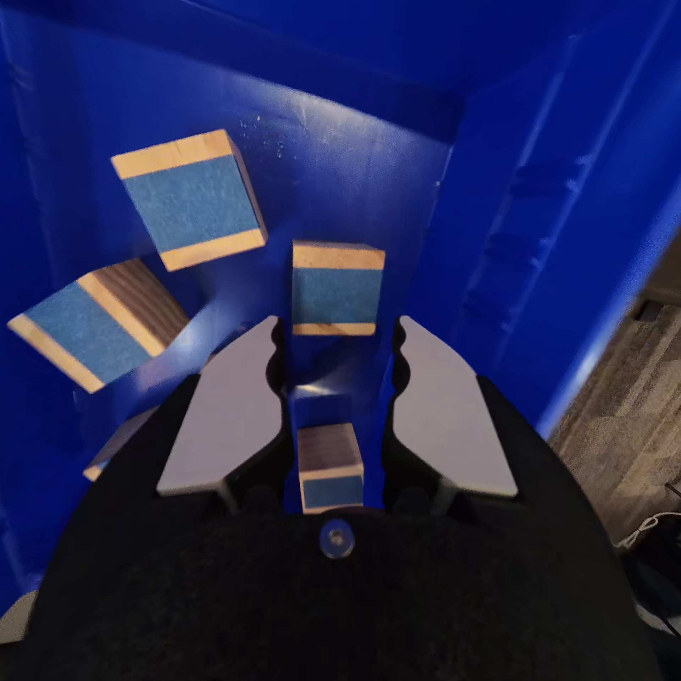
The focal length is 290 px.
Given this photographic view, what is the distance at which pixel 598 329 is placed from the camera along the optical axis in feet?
0.26

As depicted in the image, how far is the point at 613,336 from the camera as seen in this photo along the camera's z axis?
1151 mm

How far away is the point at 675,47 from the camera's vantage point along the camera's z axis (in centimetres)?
6.7

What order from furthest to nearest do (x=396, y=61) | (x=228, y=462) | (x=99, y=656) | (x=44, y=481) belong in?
(x=44, y=481)
(x=396, y=61)
(x=228, y=462)
(x=99, y=656)

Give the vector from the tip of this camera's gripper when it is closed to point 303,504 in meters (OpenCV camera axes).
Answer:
(-0.022, 0.111, 0.033)

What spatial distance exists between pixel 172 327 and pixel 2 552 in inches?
5.19

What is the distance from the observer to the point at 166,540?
0.05m

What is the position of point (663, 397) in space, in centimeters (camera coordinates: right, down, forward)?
(153.2, 27.2, 135.5)

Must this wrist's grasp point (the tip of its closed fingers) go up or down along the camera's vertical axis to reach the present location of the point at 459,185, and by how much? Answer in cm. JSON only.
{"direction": "up", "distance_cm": 6.5}

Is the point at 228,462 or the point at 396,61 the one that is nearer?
the point at 228,462

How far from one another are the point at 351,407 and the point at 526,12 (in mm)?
192

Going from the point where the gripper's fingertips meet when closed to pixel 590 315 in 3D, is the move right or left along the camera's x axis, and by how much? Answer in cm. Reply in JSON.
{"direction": "right", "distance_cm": 7.1}

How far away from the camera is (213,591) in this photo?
4.3 cm

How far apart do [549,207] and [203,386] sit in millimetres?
123

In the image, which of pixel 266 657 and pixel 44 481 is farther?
pixel 44 481

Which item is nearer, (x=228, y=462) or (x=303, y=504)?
(x=228, y=462)

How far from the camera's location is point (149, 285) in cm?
13.7

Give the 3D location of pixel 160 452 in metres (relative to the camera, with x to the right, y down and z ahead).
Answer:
(-0.042, 0.026, 0.067)

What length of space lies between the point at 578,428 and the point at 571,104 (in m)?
1.71

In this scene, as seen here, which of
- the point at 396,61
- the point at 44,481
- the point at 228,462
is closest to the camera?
the point at 228,462

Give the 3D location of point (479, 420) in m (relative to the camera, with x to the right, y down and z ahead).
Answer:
(0.037, 0.021, 0.076)

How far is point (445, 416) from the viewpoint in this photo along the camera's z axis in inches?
3.04

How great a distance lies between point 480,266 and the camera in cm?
11.9

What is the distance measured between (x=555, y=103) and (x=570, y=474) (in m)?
0.11

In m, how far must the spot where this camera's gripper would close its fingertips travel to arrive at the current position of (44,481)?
0.18

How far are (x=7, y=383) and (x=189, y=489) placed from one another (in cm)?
12.9

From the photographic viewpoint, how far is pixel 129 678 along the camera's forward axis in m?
0.04
